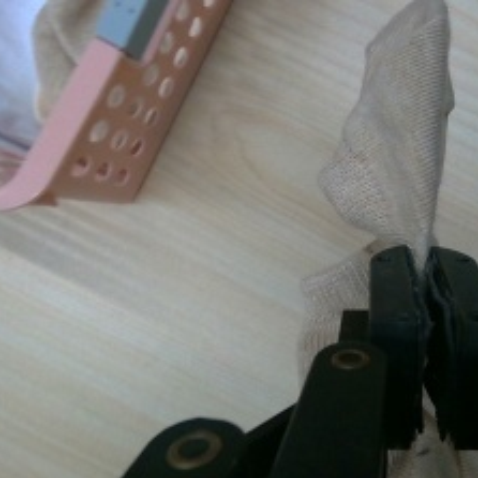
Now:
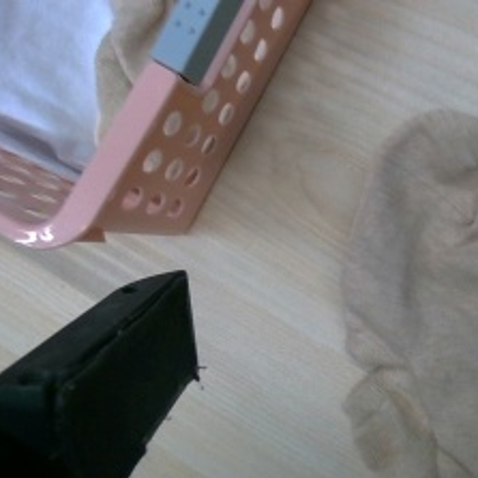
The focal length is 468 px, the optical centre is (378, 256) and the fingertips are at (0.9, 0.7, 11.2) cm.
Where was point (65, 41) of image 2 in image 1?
out of view
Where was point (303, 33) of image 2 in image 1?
[235, 11]
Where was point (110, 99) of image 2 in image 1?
[50, 73]
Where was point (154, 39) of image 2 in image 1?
[92, 16]
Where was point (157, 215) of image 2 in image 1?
[105, 183]
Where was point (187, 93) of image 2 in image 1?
[129, 67]
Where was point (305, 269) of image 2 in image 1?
[248, 230]
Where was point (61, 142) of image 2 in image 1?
[0, 115]
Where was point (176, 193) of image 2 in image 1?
[122, 163]
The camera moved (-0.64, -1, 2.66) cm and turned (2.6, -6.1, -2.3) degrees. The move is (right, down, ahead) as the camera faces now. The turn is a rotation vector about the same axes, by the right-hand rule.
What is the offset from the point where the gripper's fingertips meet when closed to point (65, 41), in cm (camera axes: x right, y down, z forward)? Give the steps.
In image 1: out of view, so can't triangulate
Estimated depth ≈ 20.7 cm
Right of the camera ≈ -14.0 cm
Down from the camera ≈ -9.6 cm
From the fingertips = (right, down, depth) - fingertips = (-14.0, -9.6, 20.7) - (0.9, 0.7, 11.2) = (-14.9, -10.3, 9.5) cm
Between the fingers? no
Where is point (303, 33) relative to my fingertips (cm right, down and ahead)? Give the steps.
In image 1: (235, 11)
Lens distortion: small
With the camera's turn undone = (235, 11) rotated by (-2.6, 6.1, 2.3) degrees = (299, 39)
Parallax in y = 39 - 33 = 6 px, too small to triangulate
Estimated depth ≈ 21.4 cm
Right of the camera = (x - centre x) × depth / focal length = (303 - 378) × 21.4 / 468 = -3.4 cm
Down from the camera = (y - centre y) × depth / focal length = (33 - 256) × 21.4 / 468 = -10.2 cm
From the fingertips = (right, down, depth) - fingertips = (-3.4, -10.2, 21.4) - (0.9, 0.7, 11.2) = (-4.3, -10.9, 10.2) cm
Between the fingers? no
